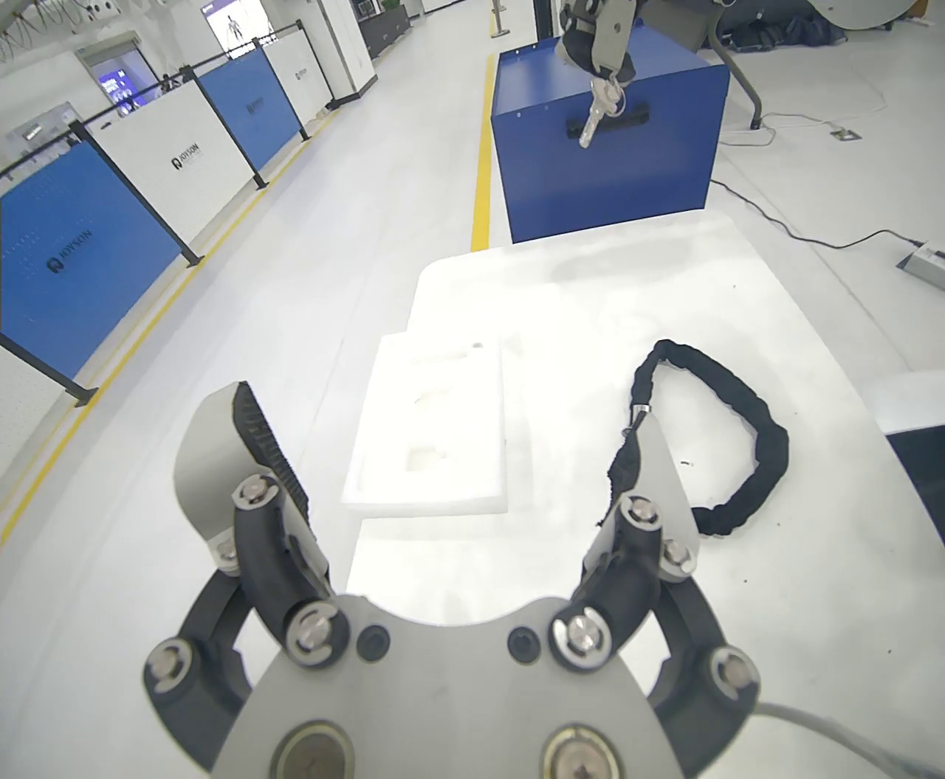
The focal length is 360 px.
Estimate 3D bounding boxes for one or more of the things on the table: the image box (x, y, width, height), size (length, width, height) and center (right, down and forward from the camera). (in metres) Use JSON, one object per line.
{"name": "white foam tray", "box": [342, 330, 165, 188], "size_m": [0.294, 0.196, 0.041], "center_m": [-0.054, 0.031, 0.495]}

